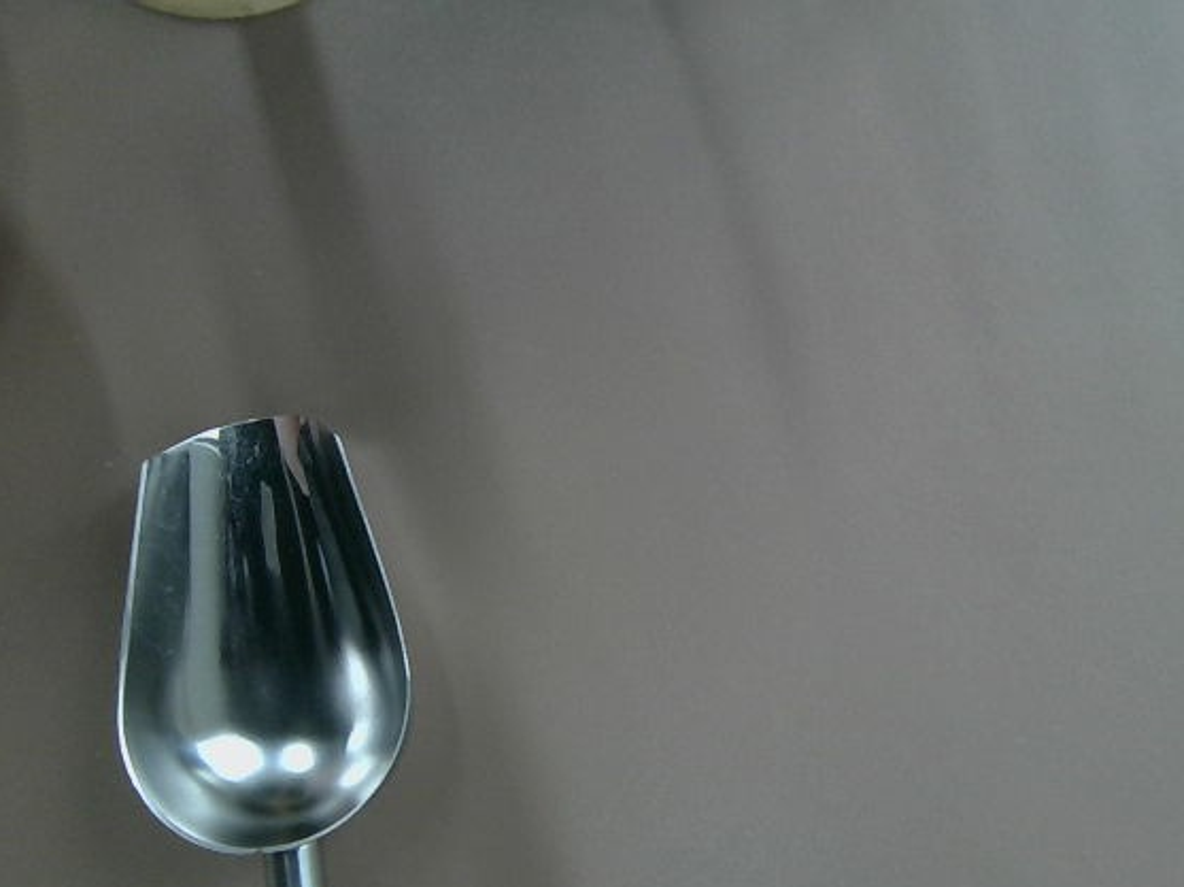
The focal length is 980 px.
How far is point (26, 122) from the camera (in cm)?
36.2
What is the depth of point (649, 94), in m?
0.36
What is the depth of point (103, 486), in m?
0.37
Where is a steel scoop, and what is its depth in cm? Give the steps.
Pixel: (264, 668)
Endpoints: (120, 701), (404, 728)
Size in pixels = √((404 − 120)² + (728 − 701)²) = 285 px
True size ≈ 9.6 cm
Distance = focal length × true size ÷ size in pixels = 980 × 9.6 ÷ 285 = 33.0 cm
